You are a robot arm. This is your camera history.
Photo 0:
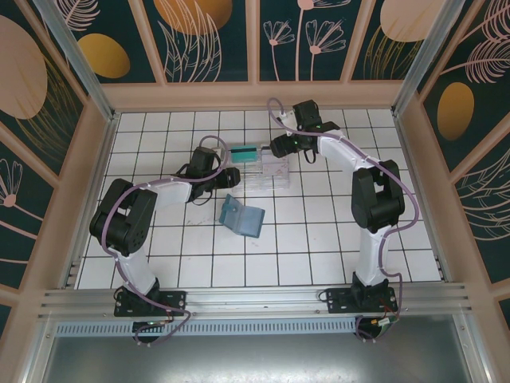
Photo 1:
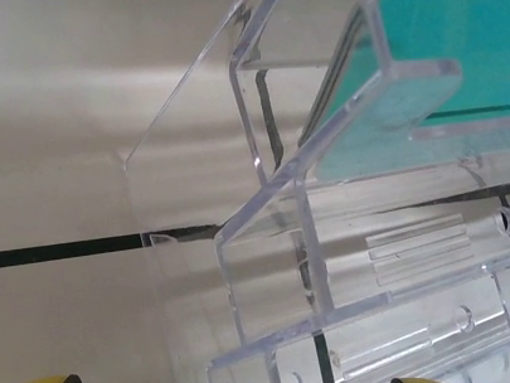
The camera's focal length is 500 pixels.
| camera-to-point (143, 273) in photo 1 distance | 5in. |
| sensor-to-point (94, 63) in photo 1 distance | 6in. |
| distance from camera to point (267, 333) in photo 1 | 6in. |
